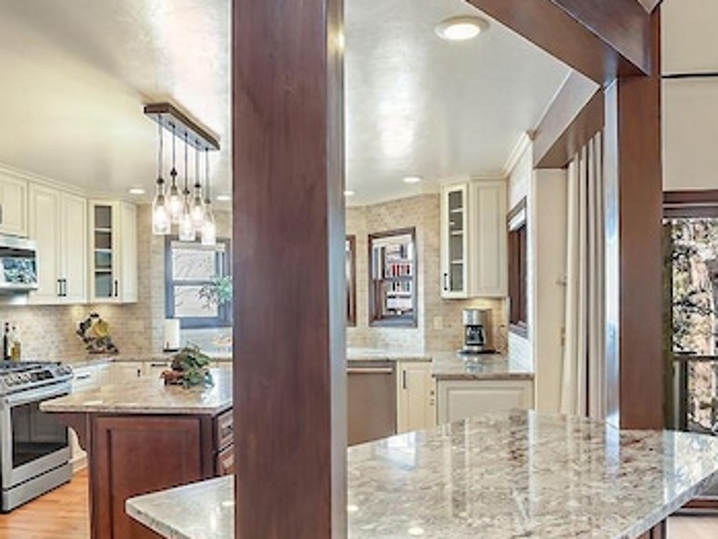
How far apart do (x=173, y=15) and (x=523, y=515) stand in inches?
75.5

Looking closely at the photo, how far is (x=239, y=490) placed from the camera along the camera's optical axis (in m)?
1.06

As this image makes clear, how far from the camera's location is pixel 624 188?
7.68 feet

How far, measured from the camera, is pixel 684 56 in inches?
152

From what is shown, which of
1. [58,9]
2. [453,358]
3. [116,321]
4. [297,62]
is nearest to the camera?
[297,62]

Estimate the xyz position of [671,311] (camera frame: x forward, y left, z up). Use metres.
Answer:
(3.98, -1.97, -0.27)

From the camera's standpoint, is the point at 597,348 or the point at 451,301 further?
the point at 451,301

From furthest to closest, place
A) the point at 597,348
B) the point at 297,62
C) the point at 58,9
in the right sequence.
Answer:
the point at 597,348, the point at 58,9, the point at 297,62

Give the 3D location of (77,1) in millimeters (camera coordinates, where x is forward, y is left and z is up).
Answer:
(2087, 920, 872)

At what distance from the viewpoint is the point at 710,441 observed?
82.0 inches

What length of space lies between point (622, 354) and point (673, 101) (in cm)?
222

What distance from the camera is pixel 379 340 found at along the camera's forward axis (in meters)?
6.23

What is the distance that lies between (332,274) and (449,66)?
2.00m

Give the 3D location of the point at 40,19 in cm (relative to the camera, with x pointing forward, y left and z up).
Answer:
(222, 111, 86)

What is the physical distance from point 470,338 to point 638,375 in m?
3.12

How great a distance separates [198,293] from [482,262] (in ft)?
9.65

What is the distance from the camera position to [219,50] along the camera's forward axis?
8.15 feet

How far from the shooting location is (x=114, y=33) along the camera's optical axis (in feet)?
7.67

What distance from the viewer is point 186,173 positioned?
4549 mm

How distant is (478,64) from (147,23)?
4.45 ft

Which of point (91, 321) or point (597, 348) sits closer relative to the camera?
point (597, 348)

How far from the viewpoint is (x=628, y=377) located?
229 cm

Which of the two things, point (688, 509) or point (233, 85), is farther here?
point (688, 509)
